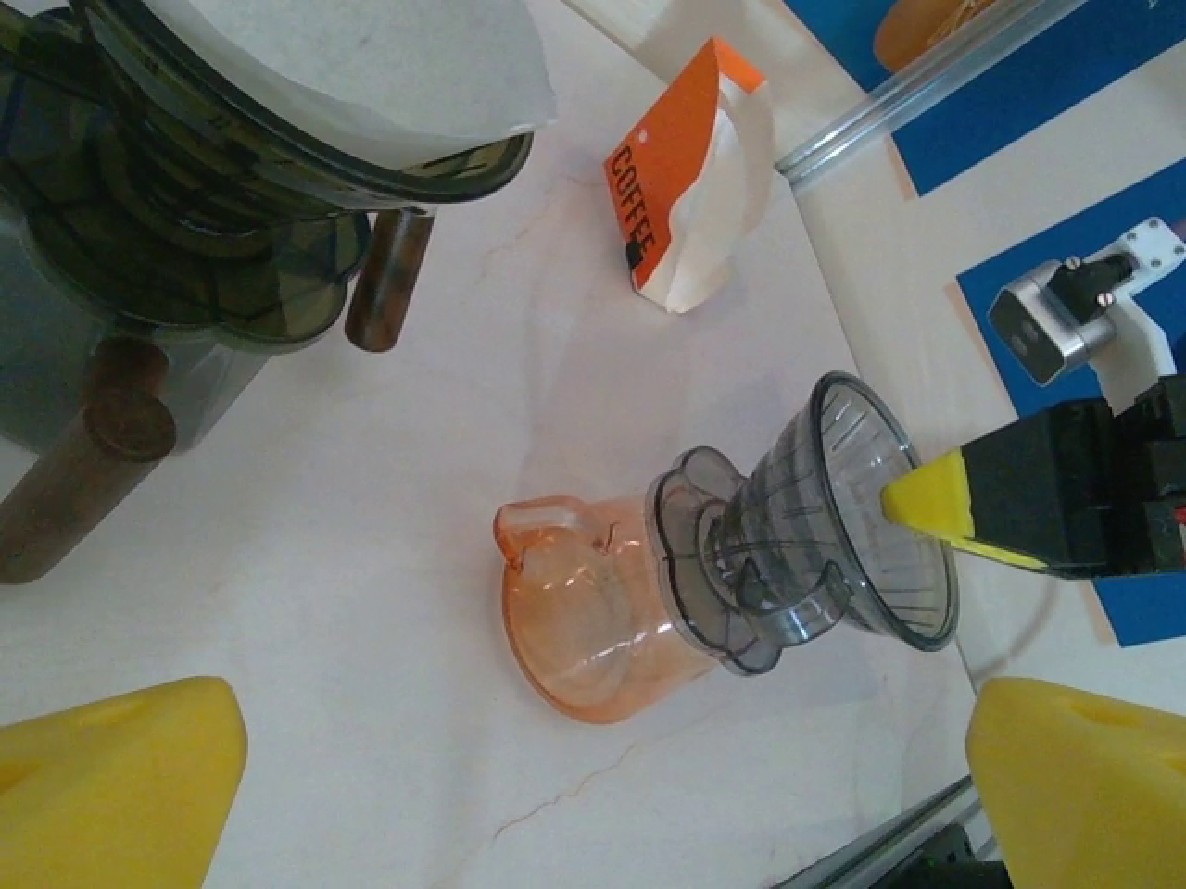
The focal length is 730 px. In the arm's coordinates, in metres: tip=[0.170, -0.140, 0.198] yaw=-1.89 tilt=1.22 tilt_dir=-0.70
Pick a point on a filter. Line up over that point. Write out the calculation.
Filter: pixel (373, 65)
Spot straight below the gripper: (130, 840)
Gap right in the picture: about -0.050 m (as if seen from straight overhead; perspective puts the point's pixel right of the landing spot)
Gap up in the picture: about 0.103 m
Picture right, in the arm's axes = (cos(yaw), sin(yaw)) = (cos(-1.89), sin(-1.89)) = (-0.314, -0.949)
Picture up, in the arm's axes = (-sin(yaw), cos(yaw)) = (0.949, -0.314)
Move = gap right * picture right + gap up * picture up = -0.050 * (-0.314, -0.949) + 0.103 * (0.949, -0.314) = (0.113, 0.015) m
New position = tip + move = (0.170, -0.140) + (0.113, 0.015) = (0.283, -0.125) m
Length of the move = sqrt(0.113^2 + 0.015^2) = 0.114 m
Lined up before moving (within 0.02 m)? 0.114 >= 0.02, so no
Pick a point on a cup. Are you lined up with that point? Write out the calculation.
Cup: pixel (584, 630)
Spot straight below the gripper: (130, 840)
Gap right in the picture: about 0.137 m
Gap up in the picture: about 0.086 m
Picture right, in the arm's axes = (cos(yaw), sin(yaw)) = (cos(-1.89), sin(-1.89)) = (-0.314, -0.949)
Picture up, in the arm's axes = (-sin(yaw), cos(yaw)) = (0.949, -0.314)
Move = gap right * picture right + gap up * picture up = 0.137 * (-0.314, -0.949) + 0.086 * (0.949, -0.314) = (0.039, -0.157) m
New position = tip + move = (0.170, -0.140) + (0.039, -0.157) = (0.209, -0.297) m
Length of the move = sqrt(0.039^2 + (-0.157)^2) = 0.162 m
Lined up (within 0.02 m)? 0.162 >= 0.02, so no
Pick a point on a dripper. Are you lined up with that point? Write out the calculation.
Dripper: pixel (816, 538)
Spot straight below the gripper: (130, 840)
Gap right in the picture: about 0.128 m
Gap up in the picture: about 0.083 m
Picture right, in the arm's axes = (cos(yaw), sin(yaw)) = (cos(-1.89), sin(-1.89)) = (-0.314, -0.949)
Picture up, in the arm's axes = (-sin(yaw), cos(yaw)) = (0.949, -0.314)
Move = gap right * picture right + gap up * picture up = 0.128 * (-0.314, -0.949) + 0.083 * (0.949, -0.314) = (0.039, -0.148) m
New position = tip + move = (0.170, -0.140) + (0.039, -0.148) = (0.209, -0.288) m
Length of the move = sqrt(0.039^2 + (-0.148)^2) = 0.153 m
Lined up (within 0.02 m)? 0.153 >= 0.02, so no
